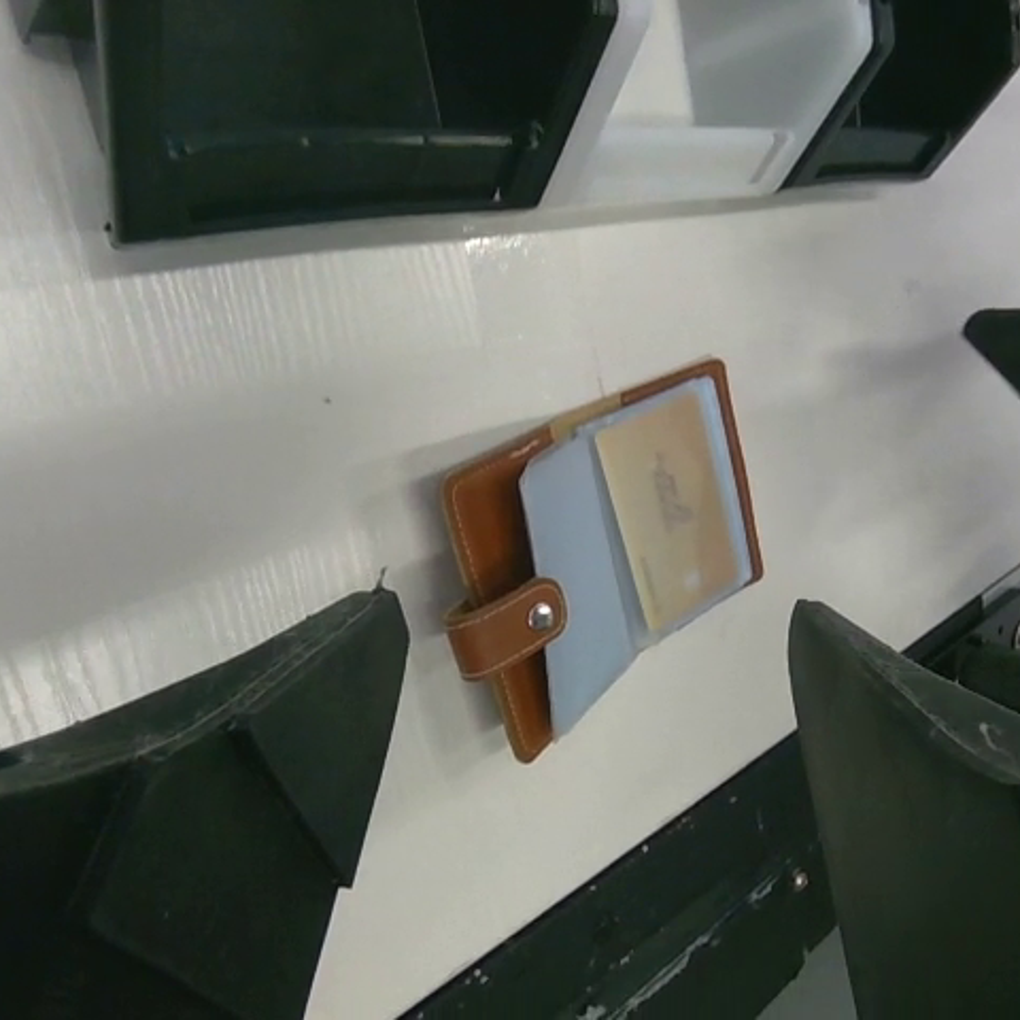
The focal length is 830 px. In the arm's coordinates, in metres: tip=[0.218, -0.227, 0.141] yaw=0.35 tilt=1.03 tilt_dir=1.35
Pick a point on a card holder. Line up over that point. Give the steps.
Card holder: pixel (513, 615)
Where the gripper would land: (304, 545)
Gap right in the picture ≈ 0.049 m
Gap up in the picture ≈ -0.021 m
Picture right, in the arm's axes = (cos(yaw), sin(yaw)) = (cos(0.35), sin(0.35)) = (0.939, 0.343)
Picture up, in the arm's axes = (-sin(yaw), cos(yaw)) = (-0.343, 0.939)
Move = gap right × picture right + gap up × picture up = 0.049 × (0.939, 0.343) + (-0.021) × (-0.343, 0.939) = (0.053, -0.003) m
Goal = tip + move = (0.218, -0.227) + (0.053, -0.003) = (0.271, -0.230) m
Distance to move = √(0.053² + (-0.003)²) = 0.053 m
Lined up before the move (within 0.02 m)? 0.053 ≥ 0.02, so no
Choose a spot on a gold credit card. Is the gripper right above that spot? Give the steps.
Gold credit card: pixel (655, 455)
Where the gripper would land: (304, 545)
Gap right in the picture ≈ 0.136 m
Gap up in the picture ≈ 0.027 m
Picture right, in the arm's axes = (cos(yaw), sin(yaw)) = (cos(0.35), sin(0.35)) = (0.939, 0.343)
Picture up, in the arm's axes = (-sin(yaw), cos(yaw)) = (-0.343, 0.939)
Move = gap right × picture right + gap up × picture up = 0.136 × (0.939, 0.343) + 0.027 × (-0.343, 0.939) = (0.118, 0.072) m
Goal = tip + move = (0.218, -0.227) + (0.118, 0.072) = (0.336, -0.155) m
Distance to move = √(0.118² + 0.072²) = 0.138 m
Lined up (within 0.02 m)? 0.138 ≥ 0.02, so no
